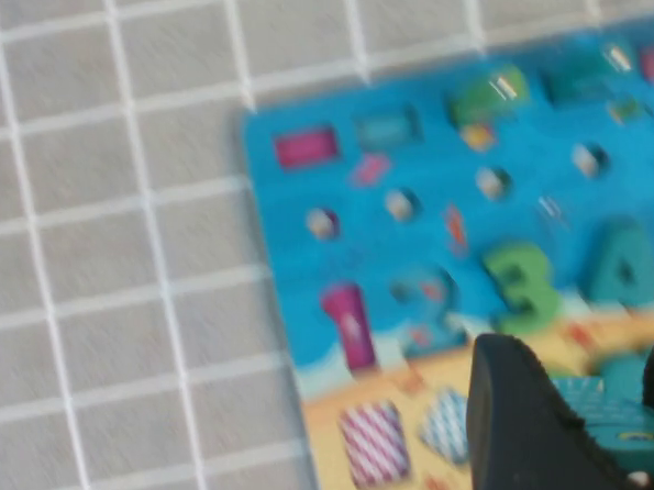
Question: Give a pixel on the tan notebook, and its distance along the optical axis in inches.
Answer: Not in the image

